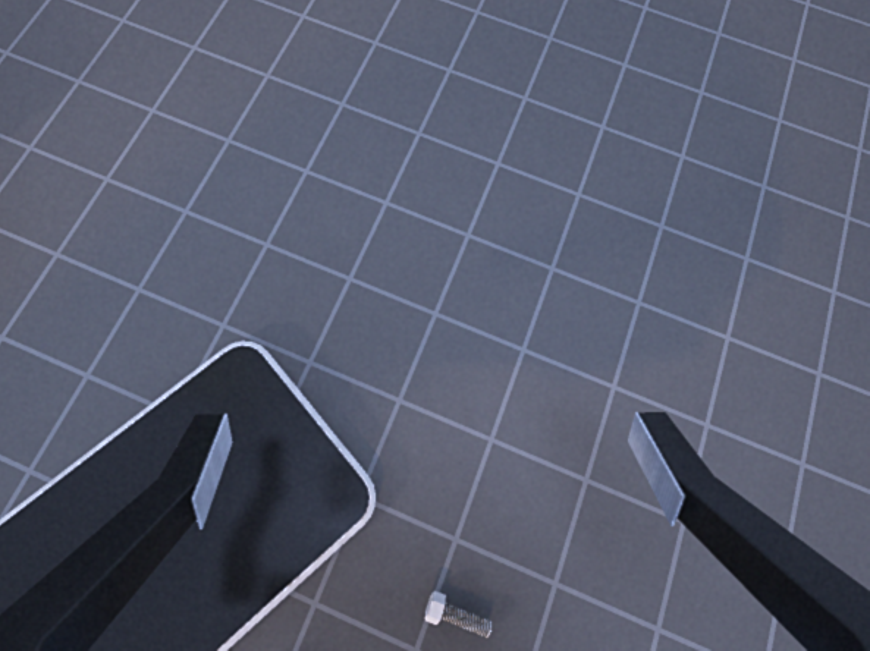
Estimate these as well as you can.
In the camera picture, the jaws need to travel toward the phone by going down.
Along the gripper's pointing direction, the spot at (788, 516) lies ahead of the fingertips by 0.02 m.
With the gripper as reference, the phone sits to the left.
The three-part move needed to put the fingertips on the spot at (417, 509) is 0.00 m left, 0.05 m down and 0.02 m forward.
